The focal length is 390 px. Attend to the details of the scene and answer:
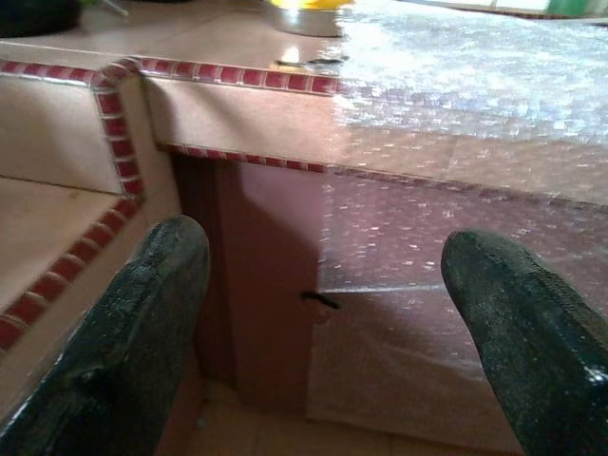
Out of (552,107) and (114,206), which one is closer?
(552,107)

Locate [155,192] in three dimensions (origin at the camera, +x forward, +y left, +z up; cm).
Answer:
(40.0, 15.9, 3.6)

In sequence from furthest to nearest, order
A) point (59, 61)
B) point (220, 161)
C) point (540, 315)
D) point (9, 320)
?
point (220, 161) > point (59, 61) > point (9, 320) > point (540, 315)

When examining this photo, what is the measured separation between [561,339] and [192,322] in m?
0.073

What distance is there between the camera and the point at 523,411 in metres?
0.068

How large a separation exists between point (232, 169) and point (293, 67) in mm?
140

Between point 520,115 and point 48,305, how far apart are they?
376mm

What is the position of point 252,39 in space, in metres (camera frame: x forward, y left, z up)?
(0.428, 0.062, 0.209)

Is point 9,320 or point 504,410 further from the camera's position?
point 9,320

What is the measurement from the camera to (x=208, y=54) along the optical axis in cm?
37.3

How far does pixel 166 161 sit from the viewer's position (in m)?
0.408

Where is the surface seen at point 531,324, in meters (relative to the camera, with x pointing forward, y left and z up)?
(0.067, -0.040, -0.017)

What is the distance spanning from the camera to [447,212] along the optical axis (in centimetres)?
35.0

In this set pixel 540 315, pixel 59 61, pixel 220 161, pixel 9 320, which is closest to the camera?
pixel 540 315

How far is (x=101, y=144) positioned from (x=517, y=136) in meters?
0.346

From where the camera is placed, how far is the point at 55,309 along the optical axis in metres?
0.289

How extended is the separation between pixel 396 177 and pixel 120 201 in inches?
10.23

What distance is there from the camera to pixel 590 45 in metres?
0.342

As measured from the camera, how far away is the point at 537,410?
0.065m

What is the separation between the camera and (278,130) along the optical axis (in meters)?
0.347

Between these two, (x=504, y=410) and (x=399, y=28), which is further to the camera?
(x=399, y=28)

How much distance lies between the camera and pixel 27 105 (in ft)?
1.091

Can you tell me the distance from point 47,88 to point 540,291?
38.2 centimetres
